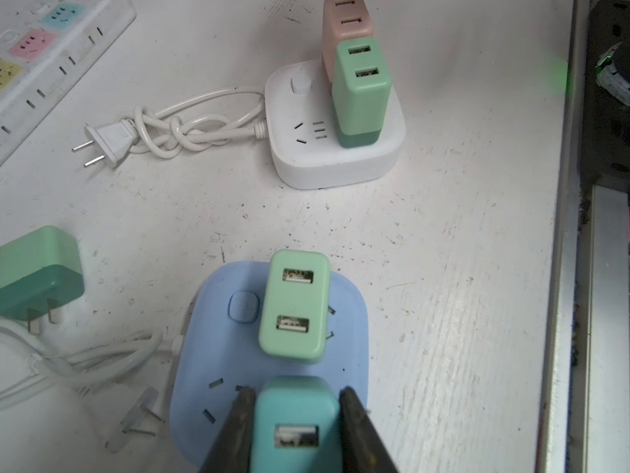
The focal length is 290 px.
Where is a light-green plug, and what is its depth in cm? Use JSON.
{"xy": [294, 306], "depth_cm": 11.5}
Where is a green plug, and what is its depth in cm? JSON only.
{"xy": [360, 89], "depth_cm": 15.9}
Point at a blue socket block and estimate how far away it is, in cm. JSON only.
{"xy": [352, 340], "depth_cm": 15.3}
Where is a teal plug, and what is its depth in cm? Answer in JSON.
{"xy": [296, 434], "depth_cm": 8.1}
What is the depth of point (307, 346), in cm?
11.0
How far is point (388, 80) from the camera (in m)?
0.159
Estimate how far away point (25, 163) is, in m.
0.251
